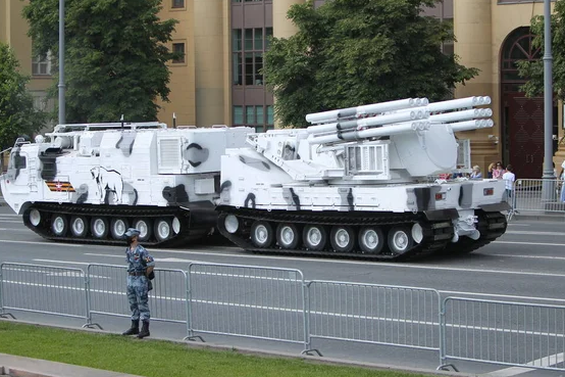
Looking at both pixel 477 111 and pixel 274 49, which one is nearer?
pixel 477 111

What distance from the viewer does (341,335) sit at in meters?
12.3

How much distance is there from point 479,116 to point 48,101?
34.9 m

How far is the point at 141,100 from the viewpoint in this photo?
46.4 metres

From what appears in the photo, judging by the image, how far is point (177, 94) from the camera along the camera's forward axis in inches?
2186

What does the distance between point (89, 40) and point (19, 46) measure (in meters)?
11.6

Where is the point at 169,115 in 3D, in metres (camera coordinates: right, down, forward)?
(-5.98, -3.84, 57.44)

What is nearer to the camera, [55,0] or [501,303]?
[501,303]

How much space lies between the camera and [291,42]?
39.0 meters

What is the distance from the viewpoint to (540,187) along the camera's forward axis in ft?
104

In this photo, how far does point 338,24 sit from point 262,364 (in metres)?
27.2

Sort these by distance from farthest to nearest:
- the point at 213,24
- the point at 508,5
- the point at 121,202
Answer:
the point at 213,24 → the point at 508,5 → the point at 121,202

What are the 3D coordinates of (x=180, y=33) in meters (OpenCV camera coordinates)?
(-5.28, -7.99, 55.79)

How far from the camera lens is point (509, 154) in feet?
147

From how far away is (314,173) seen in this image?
23035mm

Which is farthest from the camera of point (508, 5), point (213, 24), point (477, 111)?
point (213, 24)

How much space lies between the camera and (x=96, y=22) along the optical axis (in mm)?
45502

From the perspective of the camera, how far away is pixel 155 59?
157 ft

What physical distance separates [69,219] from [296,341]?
16.4 m

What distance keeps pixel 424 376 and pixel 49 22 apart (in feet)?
125

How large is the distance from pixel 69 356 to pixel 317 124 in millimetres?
12252

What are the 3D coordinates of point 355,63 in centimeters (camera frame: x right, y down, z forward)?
(244, -416, 3624)
